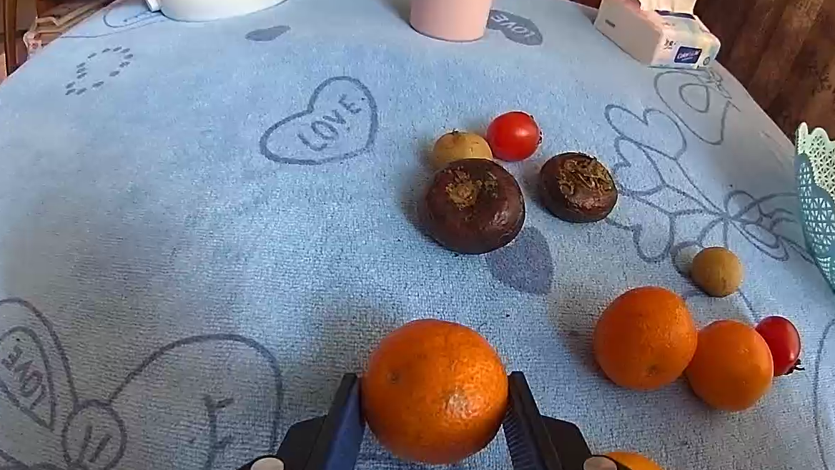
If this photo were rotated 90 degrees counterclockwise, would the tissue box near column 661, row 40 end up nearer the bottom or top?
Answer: top
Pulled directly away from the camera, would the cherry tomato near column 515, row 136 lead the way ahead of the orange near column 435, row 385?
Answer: yes
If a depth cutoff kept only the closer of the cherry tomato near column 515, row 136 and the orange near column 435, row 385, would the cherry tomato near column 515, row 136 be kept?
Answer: no
